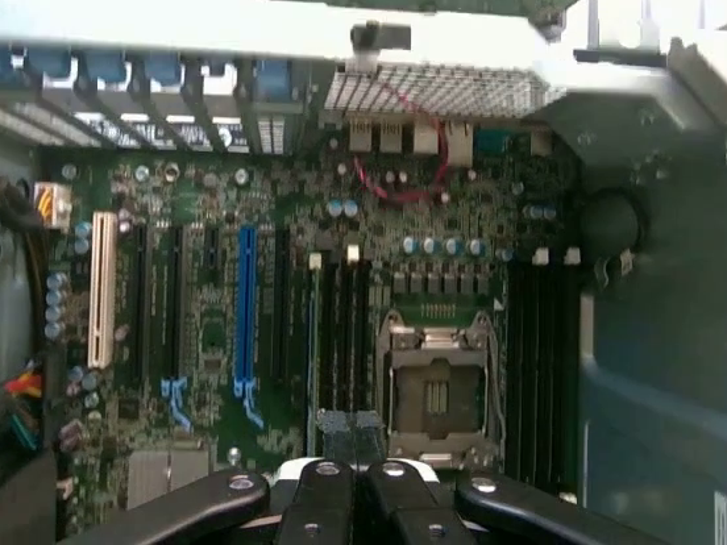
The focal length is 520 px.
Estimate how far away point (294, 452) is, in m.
0.311
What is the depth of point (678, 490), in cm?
24.5
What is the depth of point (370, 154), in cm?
31.8
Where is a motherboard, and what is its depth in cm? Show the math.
Position in the image: (237, 298)
Endpoints: (52, 341), (504, 314)
Span in the image = √((504 - 52)² + (341 - 314)²) = 453 px
Physical span ≈ 27.3 cm
Distance = focal length · physical span / span in the image = 520 · 27.3 / 453 = 31.3 cm
